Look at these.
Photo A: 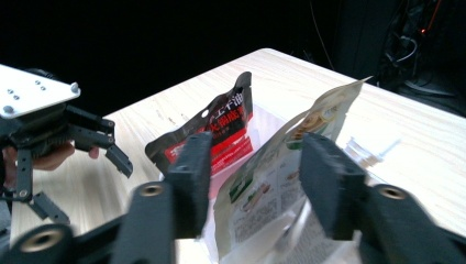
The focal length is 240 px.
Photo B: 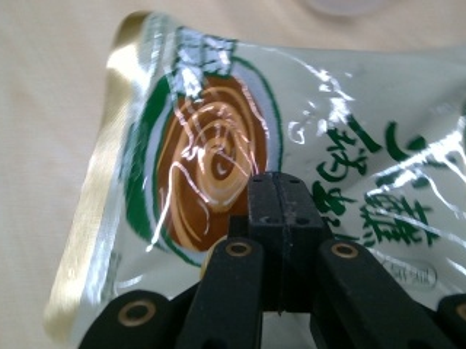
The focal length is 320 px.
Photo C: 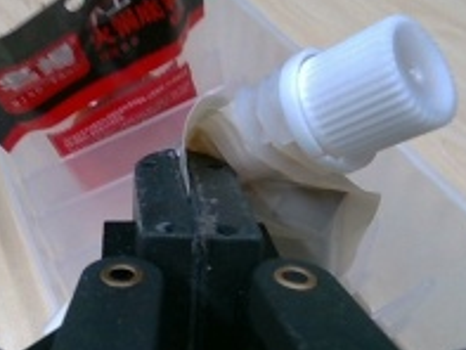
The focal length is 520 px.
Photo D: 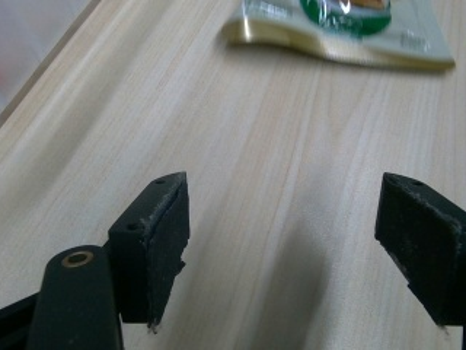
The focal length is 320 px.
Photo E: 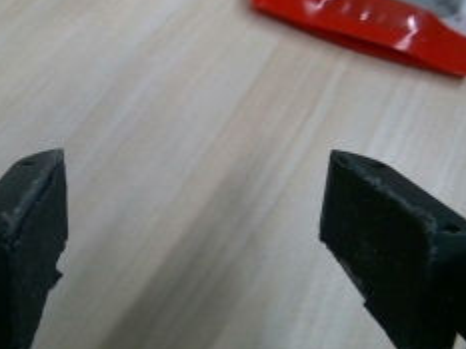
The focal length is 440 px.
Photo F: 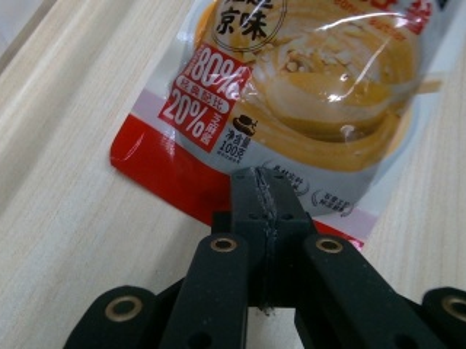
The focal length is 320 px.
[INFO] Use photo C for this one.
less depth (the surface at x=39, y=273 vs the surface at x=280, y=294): The surface at x=280, y=294
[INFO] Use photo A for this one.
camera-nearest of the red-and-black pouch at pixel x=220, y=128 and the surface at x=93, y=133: The red-and-black pouch at pixel x=220, y=128
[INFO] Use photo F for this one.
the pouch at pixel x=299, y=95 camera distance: 4.4 inches
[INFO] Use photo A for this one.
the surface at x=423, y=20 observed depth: 52.4 inches
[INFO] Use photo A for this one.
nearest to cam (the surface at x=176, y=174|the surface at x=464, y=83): The surface at x=176, y=174
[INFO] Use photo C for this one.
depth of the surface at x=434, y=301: 8.7 inches
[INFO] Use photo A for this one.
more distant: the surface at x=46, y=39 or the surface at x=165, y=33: The surface at x=165, y=33
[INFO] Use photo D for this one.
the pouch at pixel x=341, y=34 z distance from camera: 6.4 inches
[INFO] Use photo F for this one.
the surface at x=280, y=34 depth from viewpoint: 4.5 inches
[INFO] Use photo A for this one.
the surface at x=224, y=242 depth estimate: 7.4 inches
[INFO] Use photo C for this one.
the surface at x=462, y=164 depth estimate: 12.4 inches
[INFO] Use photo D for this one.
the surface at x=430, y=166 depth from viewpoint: 5.6 inches
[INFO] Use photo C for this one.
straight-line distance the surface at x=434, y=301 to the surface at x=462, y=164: 4.7 inches
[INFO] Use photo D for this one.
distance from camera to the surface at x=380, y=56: 6.4 inches
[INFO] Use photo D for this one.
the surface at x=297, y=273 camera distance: 4.8 inches
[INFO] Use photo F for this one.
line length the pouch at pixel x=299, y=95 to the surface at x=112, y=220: 3.1 inches
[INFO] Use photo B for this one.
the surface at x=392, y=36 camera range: 5.1 inches
